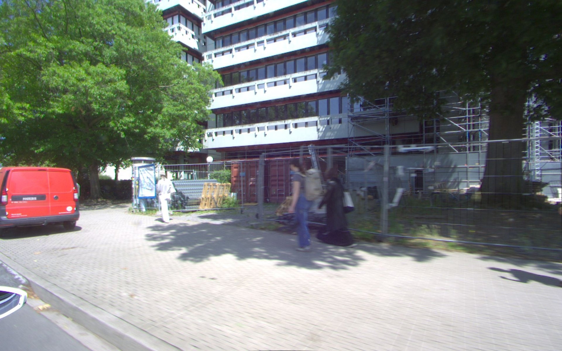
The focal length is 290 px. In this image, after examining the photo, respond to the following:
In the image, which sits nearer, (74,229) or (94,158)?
(74,229)

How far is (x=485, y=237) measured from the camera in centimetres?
669

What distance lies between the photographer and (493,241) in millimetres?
6260

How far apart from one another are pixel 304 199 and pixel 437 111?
14.7 meters

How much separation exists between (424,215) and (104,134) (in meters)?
19.6

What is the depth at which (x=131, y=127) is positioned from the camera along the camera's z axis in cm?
1744

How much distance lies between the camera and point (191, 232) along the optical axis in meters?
7.75

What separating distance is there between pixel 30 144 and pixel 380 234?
69.4ft

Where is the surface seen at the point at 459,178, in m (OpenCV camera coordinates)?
(12.86, -0.16, 20.74)

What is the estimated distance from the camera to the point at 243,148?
3388cm

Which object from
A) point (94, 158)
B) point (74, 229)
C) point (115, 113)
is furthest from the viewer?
point (94, 158)

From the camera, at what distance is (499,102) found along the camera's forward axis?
11.2m

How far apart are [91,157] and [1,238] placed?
13513 millimetres

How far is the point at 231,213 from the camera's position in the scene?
12.1m

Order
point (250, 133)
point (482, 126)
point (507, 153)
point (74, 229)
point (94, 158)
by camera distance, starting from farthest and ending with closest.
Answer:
point (250, 133)
point (482, 126)
point (94, 158)
point (507, 153)
point (74, 229)

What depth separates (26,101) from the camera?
16365 millimetres

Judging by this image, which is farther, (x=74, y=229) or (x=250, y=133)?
(x=250, y=133)

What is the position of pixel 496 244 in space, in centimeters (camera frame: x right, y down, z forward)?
(446, 127, 597)

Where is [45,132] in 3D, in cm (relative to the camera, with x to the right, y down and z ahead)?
(-1606, -319, 1954)

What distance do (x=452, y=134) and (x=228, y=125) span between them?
84.1 feet

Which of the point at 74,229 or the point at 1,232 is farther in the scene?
the point at 74,229

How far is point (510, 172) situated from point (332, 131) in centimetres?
1769

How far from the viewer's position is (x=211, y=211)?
504 inches
